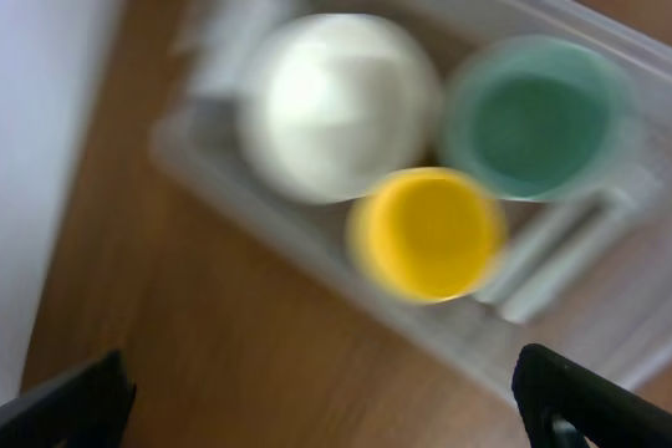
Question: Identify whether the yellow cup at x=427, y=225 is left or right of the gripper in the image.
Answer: Right, judging by the image.

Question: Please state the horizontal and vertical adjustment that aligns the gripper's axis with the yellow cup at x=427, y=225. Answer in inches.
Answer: Shift 2.4in to the right and 1.4in down.

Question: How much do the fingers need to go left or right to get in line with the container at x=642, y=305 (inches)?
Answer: About 8.8in to the right.

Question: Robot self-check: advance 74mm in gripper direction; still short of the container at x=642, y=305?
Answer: Yep

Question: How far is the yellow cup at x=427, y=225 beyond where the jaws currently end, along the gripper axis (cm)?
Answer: 14.7cm from the fingertips.

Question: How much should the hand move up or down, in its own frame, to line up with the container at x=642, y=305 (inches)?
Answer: It's 4.0in down in the gripper's frame.

